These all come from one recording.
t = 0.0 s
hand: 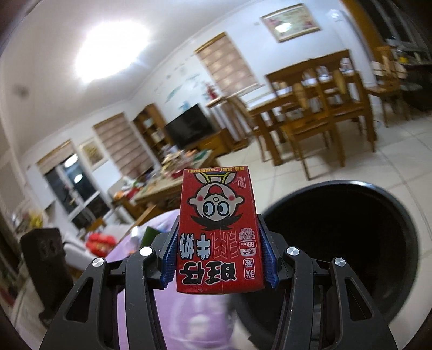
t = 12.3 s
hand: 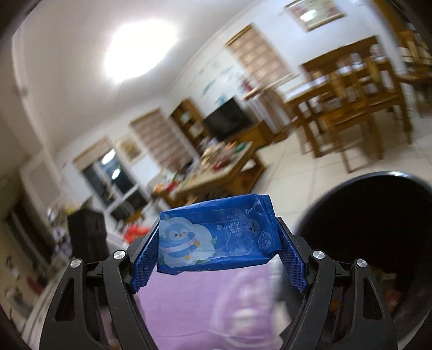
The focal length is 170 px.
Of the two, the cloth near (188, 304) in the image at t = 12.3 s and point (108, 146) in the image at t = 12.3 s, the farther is point (108, 146) in the image at t = 12.3 s.
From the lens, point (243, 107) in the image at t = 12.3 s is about 3.37 meters away.
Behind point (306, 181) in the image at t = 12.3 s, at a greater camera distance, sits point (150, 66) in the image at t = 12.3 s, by 1.02 meters.
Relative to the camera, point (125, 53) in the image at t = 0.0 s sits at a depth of 1.96 meters.
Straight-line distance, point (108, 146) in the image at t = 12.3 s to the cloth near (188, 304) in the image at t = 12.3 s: 4.16 meters.
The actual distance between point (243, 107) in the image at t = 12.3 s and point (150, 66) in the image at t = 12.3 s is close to 2.19 meters.
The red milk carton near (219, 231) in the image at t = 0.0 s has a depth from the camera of 0.10 meters.
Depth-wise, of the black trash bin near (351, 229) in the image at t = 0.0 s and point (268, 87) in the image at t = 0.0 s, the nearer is the black trash bin near (351, 229) in the image at t = 0.0 s.
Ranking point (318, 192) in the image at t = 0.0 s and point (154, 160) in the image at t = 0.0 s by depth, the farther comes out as point (154, 160) in the image at t = 0.0 s.
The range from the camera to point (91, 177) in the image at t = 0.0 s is 3.06 meters.
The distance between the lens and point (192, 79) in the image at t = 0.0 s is 3.31 meters.
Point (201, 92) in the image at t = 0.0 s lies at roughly 3.45 meters from the camera.
